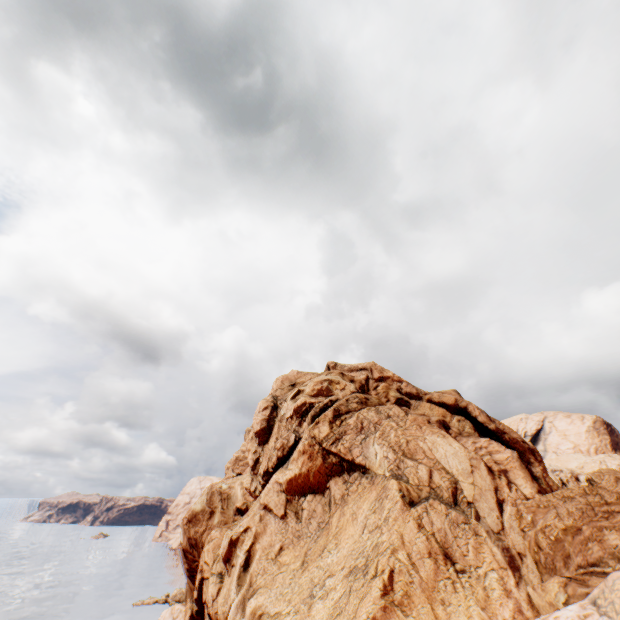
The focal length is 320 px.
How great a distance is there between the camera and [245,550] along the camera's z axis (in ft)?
68.9

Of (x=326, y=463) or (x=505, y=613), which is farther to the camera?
(x=326, y=463)

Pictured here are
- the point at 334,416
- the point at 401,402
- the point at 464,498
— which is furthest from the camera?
the point at 401,402

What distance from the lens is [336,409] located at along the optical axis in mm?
27993

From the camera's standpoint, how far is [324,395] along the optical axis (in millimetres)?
29741

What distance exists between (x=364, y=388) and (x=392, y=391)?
305 centimetres

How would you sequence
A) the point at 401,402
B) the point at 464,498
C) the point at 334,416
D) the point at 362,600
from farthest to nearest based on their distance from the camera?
the point at 401,402 → the point at 334,416 → the point at 464,498 → the point at 362,600

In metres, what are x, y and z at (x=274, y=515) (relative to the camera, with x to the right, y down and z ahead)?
(-2.55, 15.21, 22.56)

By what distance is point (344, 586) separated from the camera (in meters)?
17.4

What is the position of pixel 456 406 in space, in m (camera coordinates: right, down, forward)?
(15.50, 11.04, 33.72)

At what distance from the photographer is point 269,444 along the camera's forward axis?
2797 cm

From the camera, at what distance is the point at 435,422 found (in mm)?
30431

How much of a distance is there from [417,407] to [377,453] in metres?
10.4

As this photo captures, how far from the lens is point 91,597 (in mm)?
77680

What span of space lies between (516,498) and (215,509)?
98.8 ft

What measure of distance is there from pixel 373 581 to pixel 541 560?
1102 cm

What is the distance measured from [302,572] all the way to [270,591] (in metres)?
2.05

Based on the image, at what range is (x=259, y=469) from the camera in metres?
27.6

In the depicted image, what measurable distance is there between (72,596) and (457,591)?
107262mm

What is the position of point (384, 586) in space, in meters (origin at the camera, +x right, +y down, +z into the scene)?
(3.89, 14.89, 16.50)

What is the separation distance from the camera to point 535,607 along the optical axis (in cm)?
1684

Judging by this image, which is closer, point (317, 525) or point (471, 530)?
point (471, 530)

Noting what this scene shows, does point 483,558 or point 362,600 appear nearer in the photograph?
point 362,600
